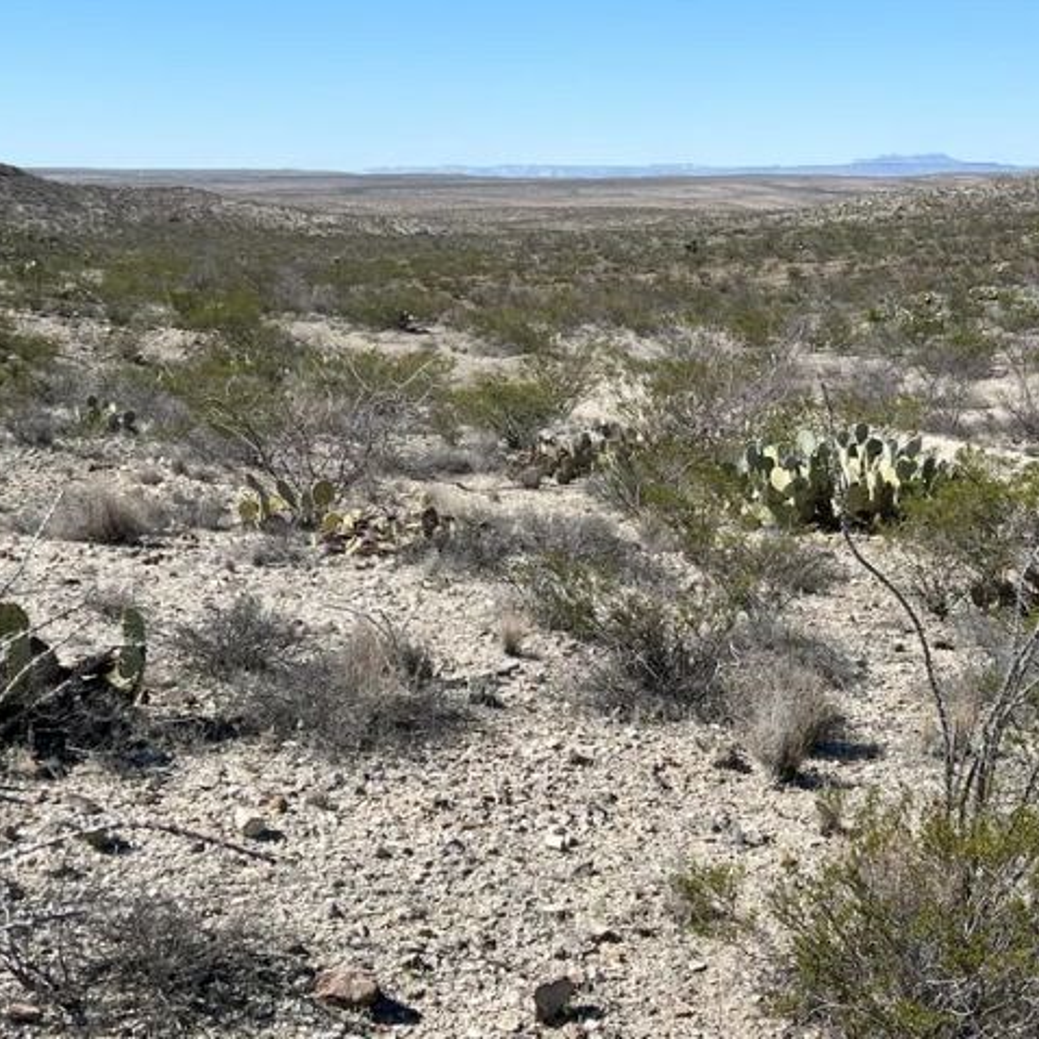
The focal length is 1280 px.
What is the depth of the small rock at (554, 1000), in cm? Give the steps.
Opposite edges: (554, 977), (554, 1026)
Actual size ~ 15.1 cm
Size in pixels = 1026 - 977 = 49 px
Distance = focal length * actual size / size in pixels = 1280 * 15.1 / 49 = 394.4 cm
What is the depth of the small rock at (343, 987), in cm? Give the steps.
Opposite edges: (314, 982), (381, 994)
Actual size ~ 20.9 cm
Size in pixels = sqrt((381 - 314)**2 + (994 - 982)**2) = 68 px
Distance = focal length * actual size / size in pixels = 1280 * 20.9 / 68 = 393.4 cm
